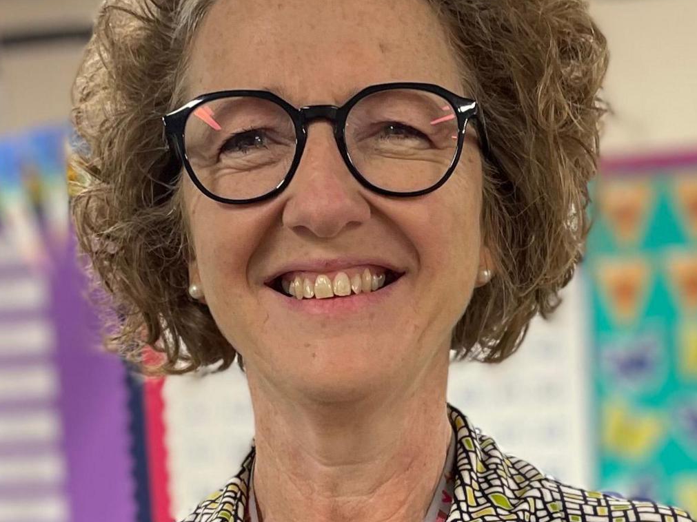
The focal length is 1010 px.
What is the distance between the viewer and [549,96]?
2.56ft

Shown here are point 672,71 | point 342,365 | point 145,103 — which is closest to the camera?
point 342,365

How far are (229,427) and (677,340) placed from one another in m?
0.99

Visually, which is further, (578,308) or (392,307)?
(578,308)

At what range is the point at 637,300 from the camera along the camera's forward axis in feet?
7.23

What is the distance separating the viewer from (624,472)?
87.8 inches

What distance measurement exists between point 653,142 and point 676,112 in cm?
8

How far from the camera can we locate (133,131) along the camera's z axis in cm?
84

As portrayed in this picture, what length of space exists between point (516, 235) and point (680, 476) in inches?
62.9

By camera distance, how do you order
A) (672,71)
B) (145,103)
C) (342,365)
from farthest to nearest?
(672,71), (145,103), (342,365)

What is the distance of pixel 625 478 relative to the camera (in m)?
2.23

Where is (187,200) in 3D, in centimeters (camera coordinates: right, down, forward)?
(-12, -5, 77)

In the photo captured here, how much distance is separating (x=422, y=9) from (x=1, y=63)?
1.98m

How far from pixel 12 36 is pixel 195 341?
179 cm

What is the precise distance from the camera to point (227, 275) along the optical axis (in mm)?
714

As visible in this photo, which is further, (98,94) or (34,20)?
(34,20)

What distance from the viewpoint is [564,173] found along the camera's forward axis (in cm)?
81

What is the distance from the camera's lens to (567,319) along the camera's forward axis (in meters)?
2.24

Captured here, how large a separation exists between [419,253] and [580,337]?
5.33 feet

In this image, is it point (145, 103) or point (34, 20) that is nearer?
point (145, 103)

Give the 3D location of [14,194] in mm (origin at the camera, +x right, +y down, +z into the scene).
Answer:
(-726, -145, 2294)

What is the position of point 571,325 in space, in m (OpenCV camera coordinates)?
(0.50, 0.14, 2.24)

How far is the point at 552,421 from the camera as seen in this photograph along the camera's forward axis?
7.40 ft
